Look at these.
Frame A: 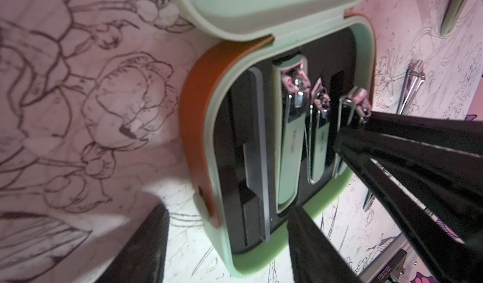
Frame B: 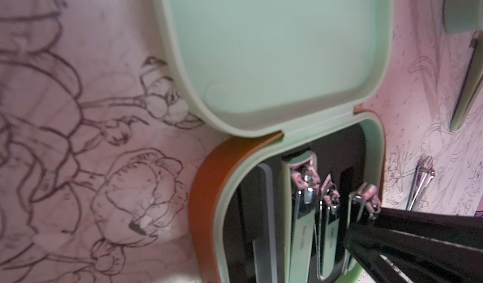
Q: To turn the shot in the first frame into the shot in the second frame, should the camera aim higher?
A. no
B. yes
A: B
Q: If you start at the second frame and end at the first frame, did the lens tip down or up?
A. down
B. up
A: A
